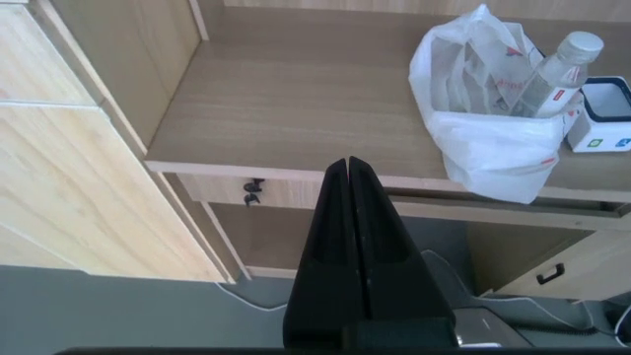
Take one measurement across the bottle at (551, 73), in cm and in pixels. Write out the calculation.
Real span ≈ 5.1 cm
Edges: (539, 63), (574, 92)
Apparent span = √((574 − 539)² + (92 − 63)²) = 45 px
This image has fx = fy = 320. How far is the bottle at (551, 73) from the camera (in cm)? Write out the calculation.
Distance from the camera = focal length × real span / apparent span = 320 × 5.1 / 45 = 36.3 cm
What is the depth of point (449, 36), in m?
0.562
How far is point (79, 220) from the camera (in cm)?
64.7
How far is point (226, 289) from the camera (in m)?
1.058
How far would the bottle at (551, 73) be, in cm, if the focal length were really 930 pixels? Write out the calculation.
Distance from the camera = focal length × real span / apparent span = 930 × 5.1 / 45 = 105.4 cm
